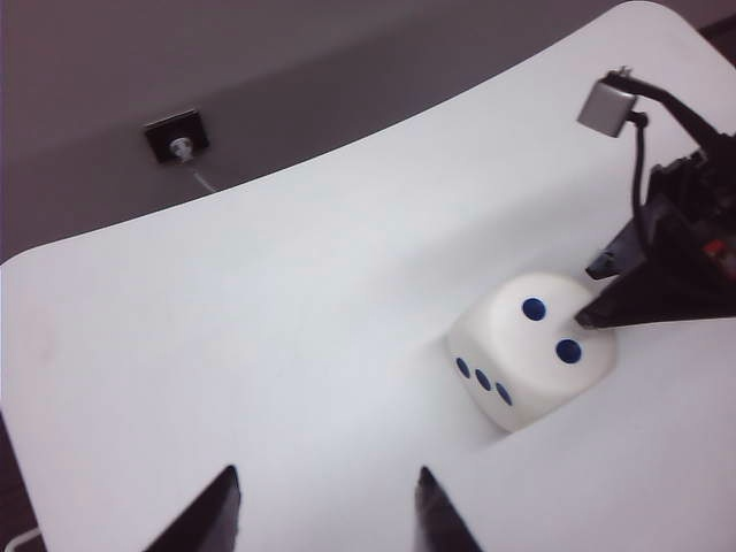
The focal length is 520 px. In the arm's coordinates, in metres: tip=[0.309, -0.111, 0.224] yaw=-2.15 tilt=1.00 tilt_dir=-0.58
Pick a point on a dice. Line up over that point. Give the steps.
Dice: at (522, 353)
Going straight down, the gripper lands at: (355, 541)
Error right in the image ≈ 0.097 m
Error up in the image ≈ 0.099 m
Image right, in the arm's axes = (cos(yaw), sin(yaw)) = (cos(-2.15), sin(-2.15)) = (-0.547, -0.837)
Image up, in the arm's axes = (-sin(yaw), cos(yaw)) = (0.837, -0.547)
Move = error right × image right + error up × image up = 0.097 × (-0.547, -0.837) + 0.099 × (0.837, -0.547) = (0.030, -0.135) m
New position = tip + move = (0.309, -0.111) + (0.030, -0.135) = (0.339, -0.246) m
Length of the move = √(0.030² + (-0.135)²) = 0.138 m
Lined up before moving (within 0.02 m)? 0.138 ≥ 0.02, so no
